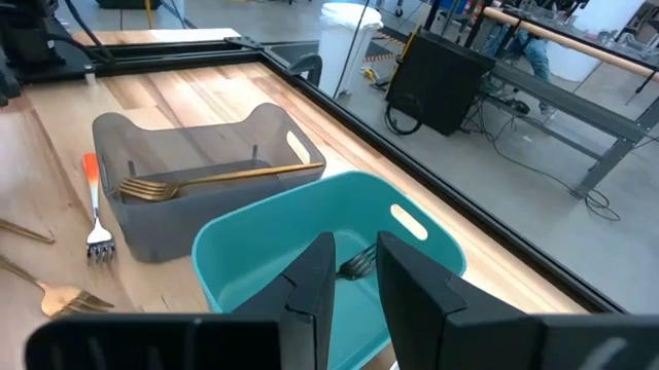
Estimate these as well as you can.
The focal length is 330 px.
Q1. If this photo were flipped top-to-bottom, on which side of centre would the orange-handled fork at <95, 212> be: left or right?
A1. Left.

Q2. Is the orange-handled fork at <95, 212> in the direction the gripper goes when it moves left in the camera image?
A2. Yes.

